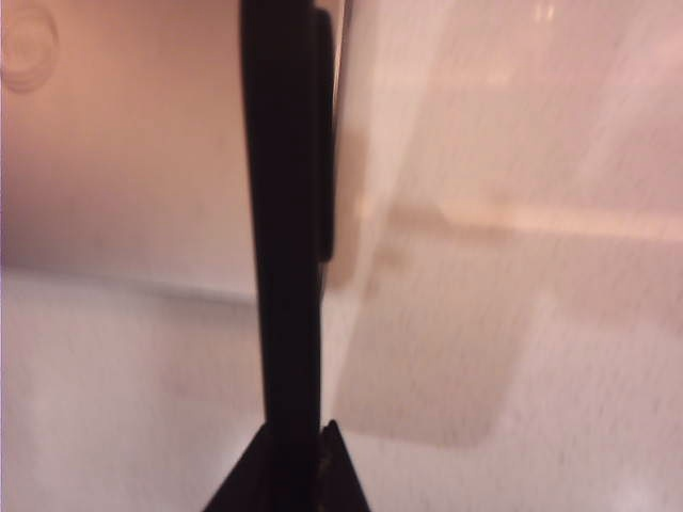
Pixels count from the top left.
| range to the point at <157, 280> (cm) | 21.1 |
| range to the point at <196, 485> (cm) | 22.6 |
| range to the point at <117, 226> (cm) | 21.7 |
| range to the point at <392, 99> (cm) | 21.1 |
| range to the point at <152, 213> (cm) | 21.3 |
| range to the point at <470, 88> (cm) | 20.3 |
